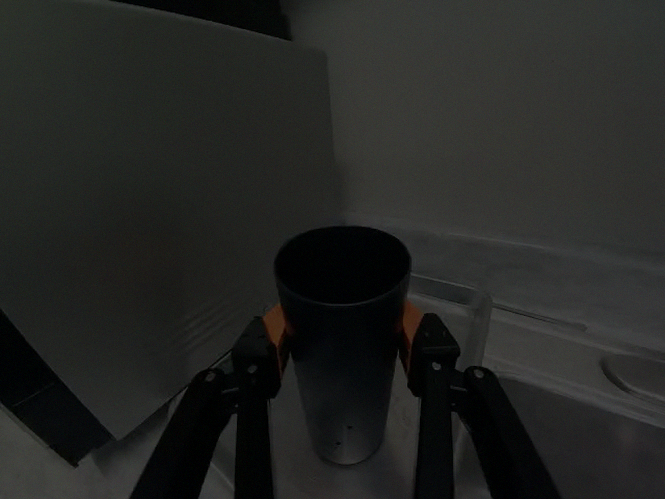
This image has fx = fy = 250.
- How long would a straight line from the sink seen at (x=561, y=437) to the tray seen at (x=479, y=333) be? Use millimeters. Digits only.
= 119
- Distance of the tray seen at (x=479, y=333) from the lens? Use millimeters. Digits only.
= 287
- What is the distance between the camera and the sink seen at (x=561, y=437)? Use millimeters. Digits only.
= 239
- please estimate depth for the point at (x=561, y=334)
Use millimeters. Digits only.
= 294
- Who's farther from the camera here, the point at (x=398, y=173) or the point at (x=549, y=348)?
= point at (x=398, y=173)
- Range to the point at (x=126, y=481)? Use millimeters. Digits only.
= 186
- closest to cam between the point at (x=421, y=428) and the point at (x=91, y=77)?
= point at (x=421, y=428)
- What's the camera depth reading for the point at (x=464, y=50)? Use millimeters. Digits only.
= 284
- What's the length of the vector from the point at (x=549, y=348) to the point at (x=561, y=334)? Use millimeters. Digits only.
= 34
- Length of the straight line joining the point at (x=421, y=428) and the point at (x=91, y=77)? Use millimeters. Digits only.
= 254
